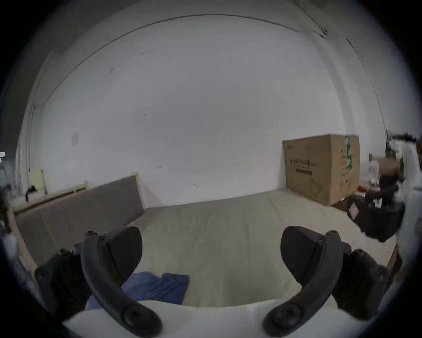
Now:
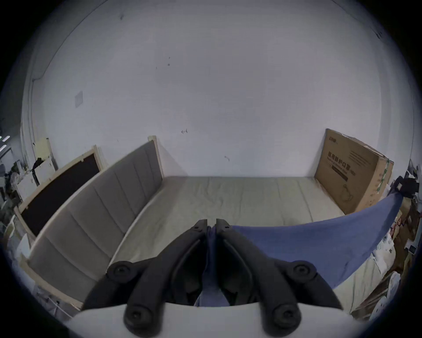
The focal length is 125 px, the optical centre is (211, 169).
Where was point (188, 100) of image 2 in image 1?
[161, 141]
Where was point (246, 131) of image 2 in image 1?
[208, 159]
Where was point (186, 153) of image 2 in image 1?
[162, 186]
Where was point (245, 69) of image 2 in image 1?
[200, 111]
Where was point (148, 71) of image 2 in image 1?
[131, 120]
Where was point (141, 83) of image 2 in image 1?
[125, 129]
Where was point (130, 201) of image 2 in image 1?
[111, 217]
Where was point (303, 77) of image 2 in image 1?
[248, 104]
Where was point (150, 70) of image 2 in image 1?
[132, 119]
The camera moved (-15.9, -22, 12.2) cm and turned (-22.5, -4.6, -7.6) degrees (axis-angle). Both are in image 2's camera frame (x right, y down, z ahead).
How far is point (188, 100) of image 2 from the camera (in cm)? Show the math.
Match in image 1: (161, 141)
Lens distortion: too large to triangulate
Estimated depth ≈ 80.6 cm
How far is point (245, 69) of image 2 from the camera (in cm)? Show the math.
Match in image 1: (200, 111)
Lens distortion: too large to triangulate
Estimated depth ≈ 65.5 cm
